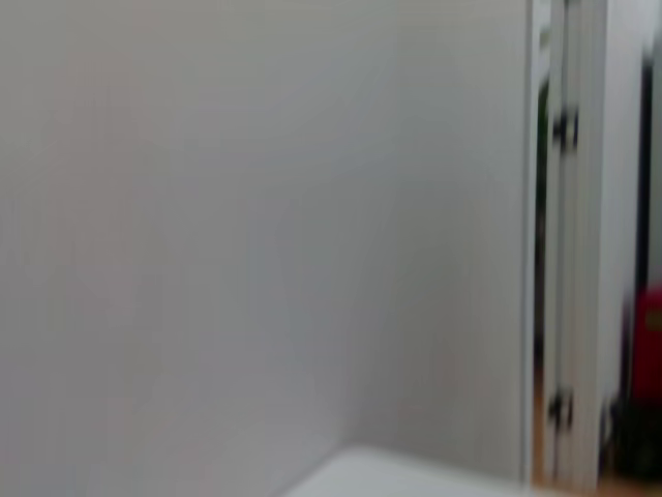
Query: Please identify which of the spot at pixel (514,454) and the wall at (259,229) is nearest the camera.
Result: The wall at (259,229).
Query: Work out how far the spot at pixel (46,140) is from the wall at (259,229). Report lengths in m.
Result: Approx. 0.21 m.
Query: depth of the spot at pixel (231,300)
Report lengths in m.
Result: Approx. 0.52 m.
